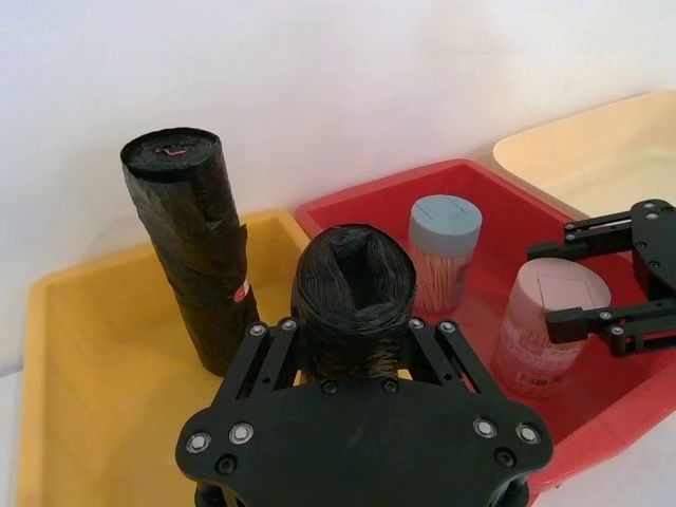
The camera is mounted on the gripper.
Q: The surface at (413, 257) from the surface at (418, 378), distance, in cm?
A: Approximately 18.4 cm
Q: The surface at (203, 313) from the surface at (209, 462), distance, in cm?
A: Approximately 15.0 cm
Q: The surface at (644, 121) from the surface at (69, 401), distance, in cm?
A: Approximately 67.4 cm
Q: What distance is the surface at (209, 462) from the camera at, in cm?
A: Approximately 10.1 cm
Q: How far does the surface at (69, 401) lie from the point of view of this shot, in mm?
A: Approximately 241 mm
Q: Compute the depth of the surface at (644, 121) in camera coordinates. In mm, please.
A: Approximately 529 mm
